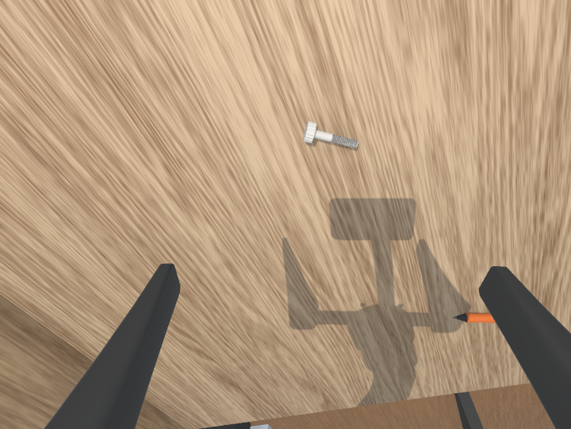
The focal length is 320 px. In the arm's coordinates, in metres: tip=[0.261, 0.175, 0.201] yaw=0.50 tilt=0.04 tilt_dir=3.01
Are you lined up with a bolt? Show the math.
Bolt: at (326, 136)
Spot straight below the gripper: (316, 125)
Gap right in the image ≈ 0.007 m
Gap up in the image ≈ -0.004 m
Image right, in the arm's axes = (cos(yaw), sin(yaw)) = (cos(0.50), sin(0.50)) = (0.878, 0.479)
Image up, in the arm's axes = (-sin(yaw), cos(yaw)) = (-0.479, 0.878)
Move = gap right × image right + gap up × image up = 0.007 × (0.878, 0.479) + (-0.004) × (-0.479, 0.878) = (0.008, 0.000) m
New position = tip + move = (0.261, 0.175) + (0.008, 0.000) = (0.269, 0.175) m
Distance to move = √(0.008² + 0.000²) = 0.008 m
Lined up (within 0.02 m)? 0.008 < 0.02, so yes
